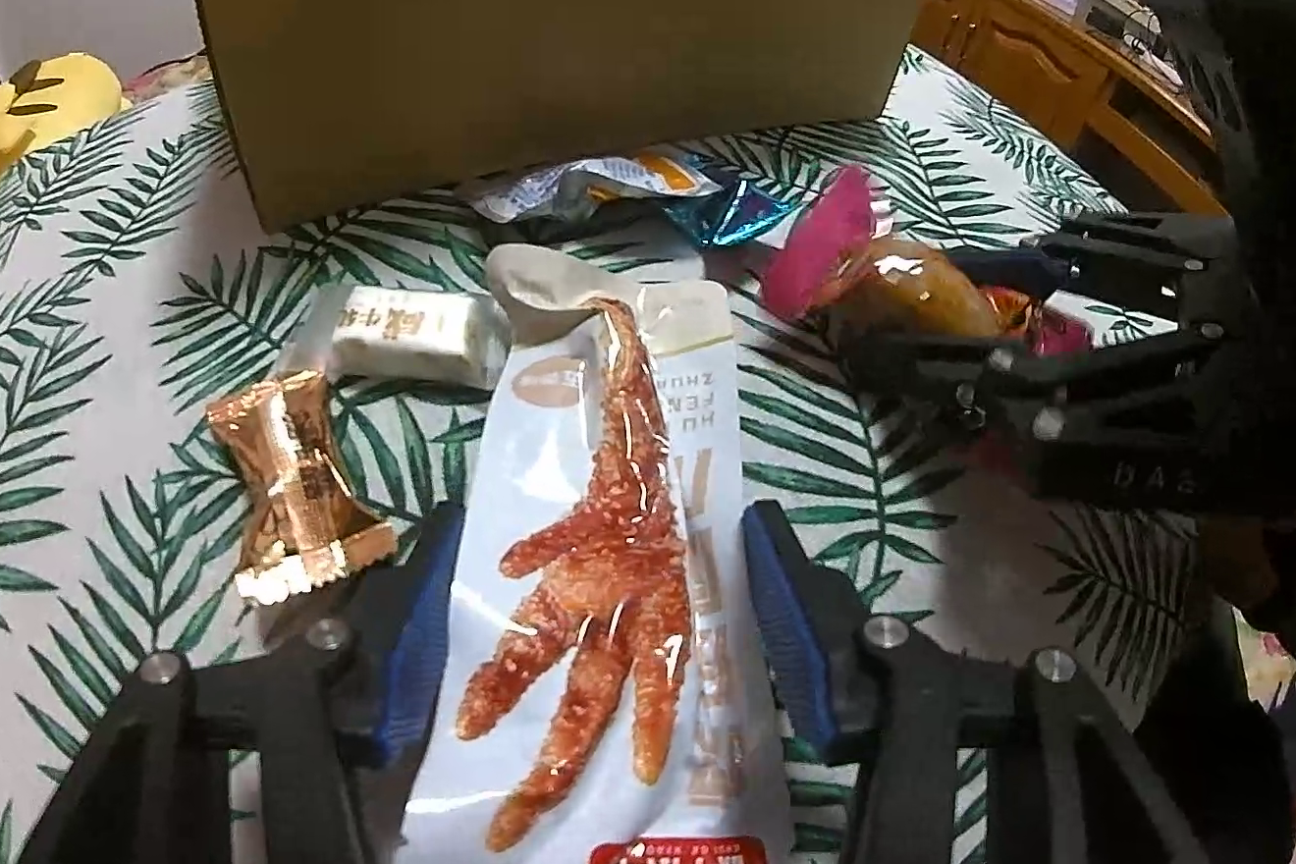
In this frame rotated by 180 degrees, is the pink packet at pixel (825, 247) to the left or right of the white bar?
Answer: left
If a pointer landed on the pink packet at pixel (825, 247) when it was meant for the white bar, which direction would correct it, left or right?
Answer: left
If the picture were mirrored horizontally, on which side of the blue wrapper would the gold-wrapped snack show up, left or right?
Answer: right
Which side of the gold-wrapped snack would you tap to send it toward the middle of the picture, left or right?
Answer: left
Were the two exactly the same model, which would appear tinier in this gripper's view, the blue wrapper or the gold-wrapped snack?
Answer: the blue wrapper
